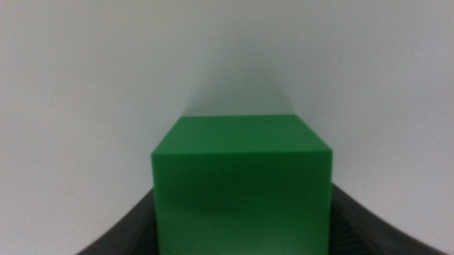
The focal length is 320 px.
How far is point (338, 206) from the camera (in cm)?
9.2
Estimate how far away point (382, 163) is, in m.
0.151
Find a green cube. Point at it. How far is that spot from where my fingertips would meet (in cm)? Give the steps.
Where the fingertips would meet: pixel (240, 206), depth ≈ 11.9 cm
Green cube: pixel (242, 166), depth ≈ 9.3 cm
Forward = object depth − fingertip depth = 9.3 − 11.9 = -2.6 cm
Right of the fingertips ≈ 0.0 cm
Down from the fingertips ≈ -1.8 cm
Distance = √(forward² + right² + down²) = √((-2.6)² + 0.0² + (-1.8)²) = 3.2 cm
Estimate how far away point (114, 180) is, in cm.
15.1
